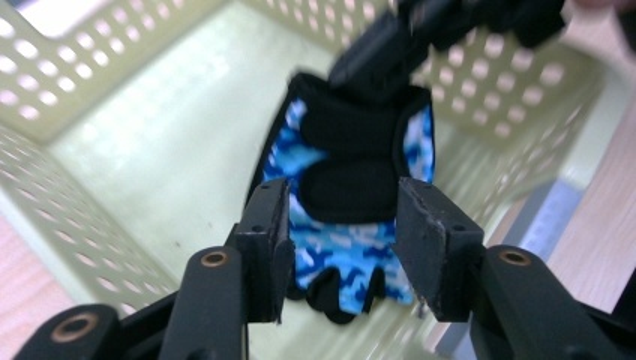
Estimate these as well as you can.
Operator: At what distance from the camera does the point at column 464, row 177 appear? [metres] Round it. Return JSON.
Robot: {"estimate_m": 0.21}
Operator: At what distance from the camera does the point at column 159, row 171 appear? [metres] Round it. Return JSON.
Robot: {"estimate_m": 0.22}
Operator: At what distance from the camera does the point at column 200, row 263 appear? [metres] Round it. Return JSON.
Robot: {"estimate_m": 0.07}
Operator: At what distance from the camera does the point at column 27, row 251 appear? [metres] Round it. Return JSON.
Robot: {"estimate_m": 0.20}
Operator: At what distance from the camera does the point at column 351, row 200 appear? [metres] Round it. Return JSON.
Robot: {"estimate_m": 0.15}
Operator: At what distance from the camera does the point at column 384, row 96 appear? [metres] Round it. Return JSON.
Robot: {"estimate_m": 0.14}
